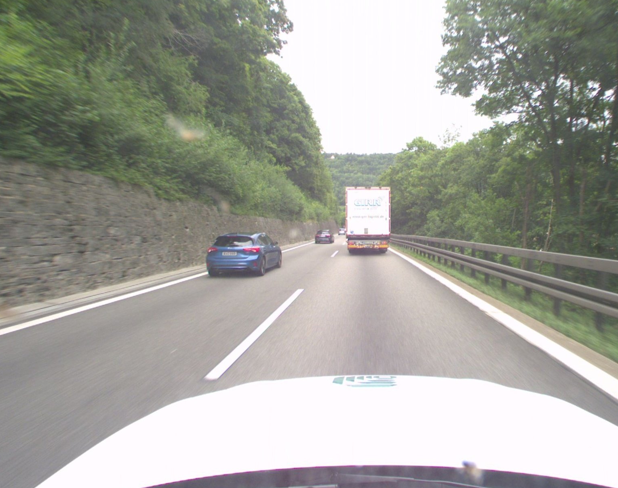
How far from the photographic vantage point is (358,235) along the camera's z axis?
21601 millimetres

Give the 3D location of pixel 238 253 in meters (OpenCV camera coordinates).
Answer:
(-1.94, 0.27, 11.79)

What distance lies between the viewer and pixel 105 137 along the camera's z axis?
41.4 feet

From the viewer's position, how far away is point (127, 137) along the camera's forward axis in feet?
42.7

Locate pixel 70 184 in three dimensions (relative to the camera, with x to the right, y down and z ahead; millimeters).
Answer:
(-5913, -1518, 10770)

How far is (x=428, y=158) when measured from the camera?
50.6 metres

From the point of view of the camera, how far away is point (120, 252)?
11.8 metres

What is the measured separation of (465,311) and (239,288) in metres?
6.11

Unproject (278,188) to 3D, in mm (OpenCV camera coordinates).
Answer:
(-2561, -5116, 36662)

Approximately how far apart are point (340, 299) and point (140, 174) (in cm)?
888

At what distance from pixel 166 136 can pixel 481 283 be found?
1250 cm

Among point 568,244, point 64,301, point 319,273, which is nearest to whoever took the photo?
point 64,301

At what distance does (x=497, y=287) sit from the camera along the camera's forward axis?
9.74 metres

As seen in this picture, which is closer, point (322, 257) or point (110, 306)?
point (110, 306)

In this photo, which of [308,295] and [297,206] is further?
[297,206]

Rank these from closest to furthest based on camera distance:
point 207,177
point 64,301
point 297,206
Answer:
1. point 64,301
2. point 207,177
3. point 297,206

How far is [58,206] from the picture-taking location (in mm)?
10029

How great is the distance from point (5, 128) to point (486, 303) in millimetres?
10721

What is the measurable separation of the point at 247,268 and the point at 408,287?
474 centimetres

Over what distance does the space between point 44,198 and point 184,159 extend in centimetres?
827

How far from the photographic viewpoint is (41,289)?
29.5 ft

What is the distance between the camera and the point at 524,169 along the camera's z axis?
1829 centimetres

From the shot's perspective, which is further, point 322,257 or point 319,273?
point 322,257
